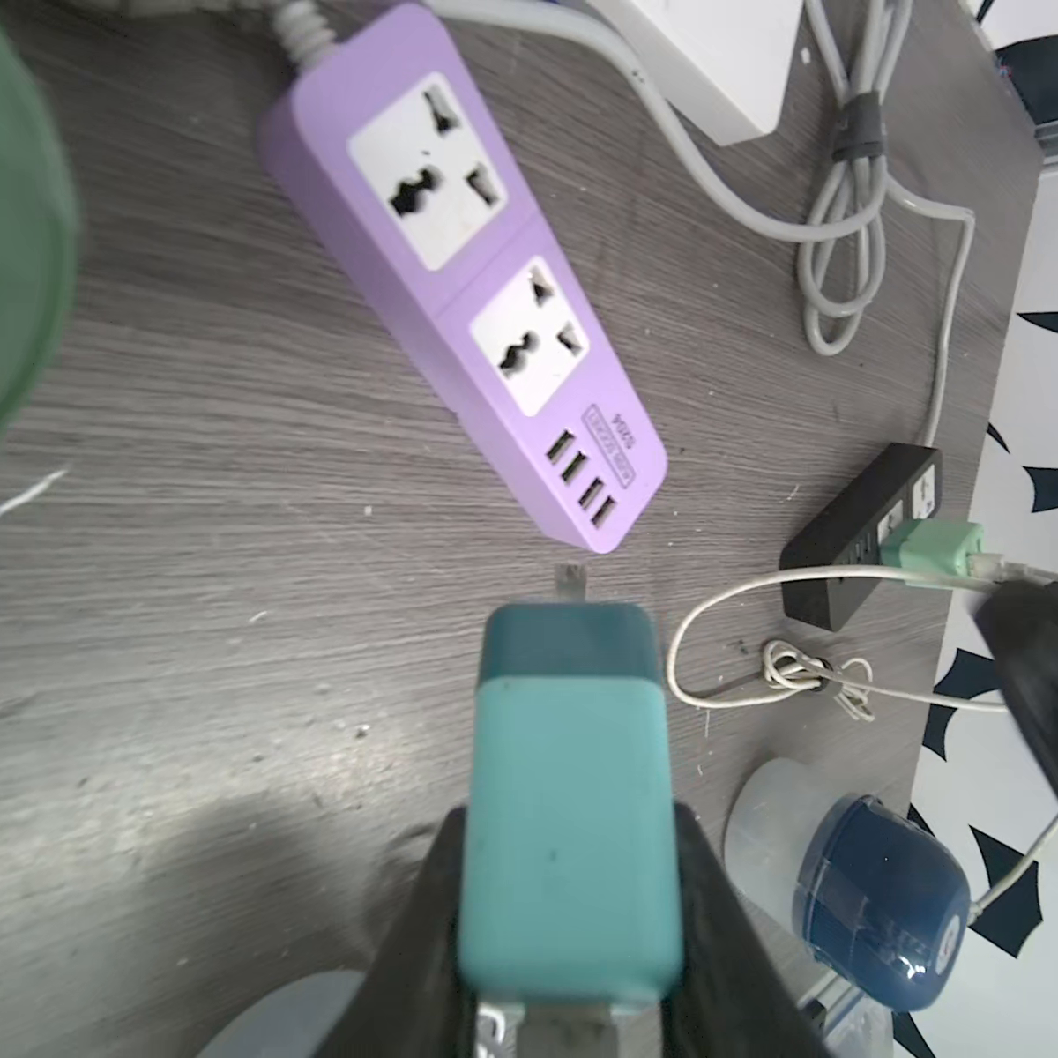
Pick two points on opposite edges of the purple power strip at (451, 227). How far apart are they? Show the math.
Physical size ~ 15.5 cm
Opposite edges: (326, 57), (651, 497)
Apparent size = sqrt((651 - 326)**2 + (497 - 57)**2) = 547 px
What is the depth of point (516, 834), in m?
0.066
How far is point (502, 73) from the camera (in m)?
0.193
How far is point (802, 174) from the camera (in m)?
0.305
